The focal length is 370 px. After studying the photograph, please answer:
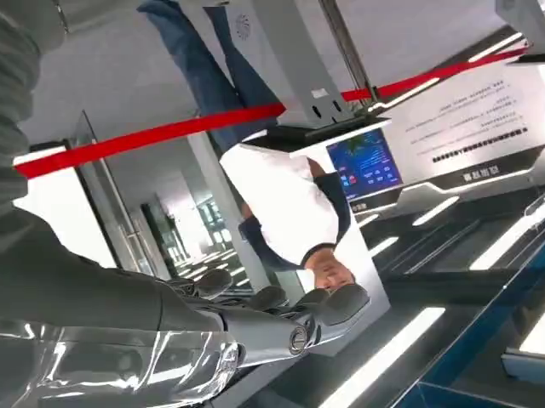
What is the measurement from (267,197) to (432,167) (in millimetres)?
5159

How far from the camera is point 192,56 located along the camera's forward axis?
1.61 meters

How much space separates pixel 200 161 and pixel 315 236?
276.0 cm

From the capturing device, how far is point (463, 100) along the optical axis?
18.744 ft

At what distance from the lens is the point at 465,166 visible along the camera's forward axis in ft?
19.02

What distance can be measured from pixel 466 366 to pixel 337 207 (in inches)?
65.38

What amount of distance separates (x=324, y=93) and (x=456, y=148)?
527.9 cm

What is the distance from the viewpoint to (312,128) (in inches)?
49.76

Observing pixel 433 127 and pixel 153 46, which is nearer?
pixel 153 46

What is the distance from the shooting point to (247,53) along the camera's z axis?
1.42 metres

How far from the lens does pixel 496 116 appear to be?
221.40 inches

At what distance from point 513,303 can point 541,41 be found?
1963 millimetres

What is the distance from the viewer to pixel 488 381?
2240mm

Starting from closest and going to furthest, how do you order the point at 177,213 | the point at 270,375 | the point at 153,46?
the point at 153,46 → the point at 270,375 → the point at 177,213

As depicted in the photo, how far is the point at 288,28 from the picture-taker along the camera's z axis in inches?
52.79

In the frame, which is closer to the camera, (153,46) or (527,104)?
(153,46)

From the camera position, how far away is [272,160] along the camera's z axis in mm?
1471

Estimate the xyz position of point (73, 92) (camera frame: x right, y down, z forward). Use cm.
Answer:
(-122.3, -69.0, 227.0)

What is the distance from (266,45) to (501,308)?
8.581 ft

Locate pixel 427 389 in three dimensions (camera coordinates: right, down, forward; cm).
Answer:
(94.5, 113.8, 221.6)

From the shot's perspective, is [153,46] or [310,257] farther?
[153,46]

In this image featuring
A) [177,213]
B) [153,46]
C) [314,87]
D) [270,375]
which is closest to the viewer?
[314,87]

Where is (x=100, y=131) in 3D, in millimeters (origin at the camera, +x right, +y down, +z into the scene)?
(-1370, -582, 2950)
